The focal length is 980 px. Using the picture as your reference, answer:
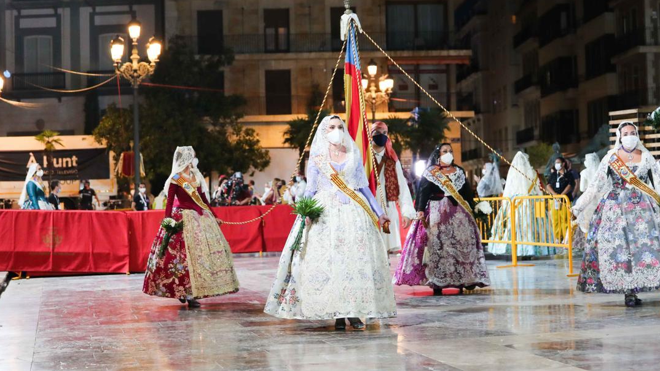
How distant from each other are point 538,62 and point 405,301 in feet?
152

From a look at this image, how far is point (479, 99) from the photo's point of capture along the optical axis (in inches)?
2611

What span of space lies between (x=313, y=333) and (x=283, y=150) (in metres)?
37.2

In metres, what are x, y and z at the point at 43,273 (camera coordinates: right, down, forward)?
(-4.70, 1.44, 16.12)

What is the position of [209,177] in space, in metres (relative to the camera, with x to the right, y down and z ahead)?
(-5.21, -0.36, 42.59)

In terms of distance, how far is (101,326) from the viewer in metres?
9.26

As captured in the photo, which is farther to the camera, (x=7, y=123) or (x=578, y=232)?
(x=7, y=123)

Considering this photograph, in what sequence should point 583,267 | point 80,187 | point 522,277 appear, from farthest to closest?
1. point 80,187
2. point 522,277
3. point 583,267

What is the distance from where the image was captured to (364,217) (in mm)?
8403

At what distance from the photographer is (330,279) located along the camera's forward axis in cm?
825

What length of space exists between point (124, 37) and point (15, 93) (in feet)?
19.0

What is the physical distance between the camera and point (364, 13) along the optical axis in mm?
47342

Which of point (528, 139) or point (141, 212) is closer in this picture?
point (141, 212)

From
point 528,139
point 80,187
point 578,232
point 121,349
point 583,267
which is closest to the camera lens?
point 121,349

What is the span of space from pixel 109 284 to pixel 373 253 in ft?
22.8

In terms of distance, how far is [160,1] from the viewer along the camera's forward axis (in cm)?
4575

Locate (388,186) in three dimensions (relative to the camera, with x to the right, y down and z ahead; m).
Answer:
(0.73, 0.01, 12.33)

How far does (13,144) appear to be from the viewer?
38.4 meters

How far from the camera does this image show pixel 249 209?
63.7 ft

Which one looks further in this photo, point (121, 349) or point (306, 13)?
point (306, 13)

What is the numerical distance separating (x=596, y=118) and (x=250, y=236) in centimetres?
3169

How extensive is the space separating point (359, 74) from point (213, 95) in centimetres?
3193

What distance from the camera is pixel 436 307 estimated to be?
10002 mm
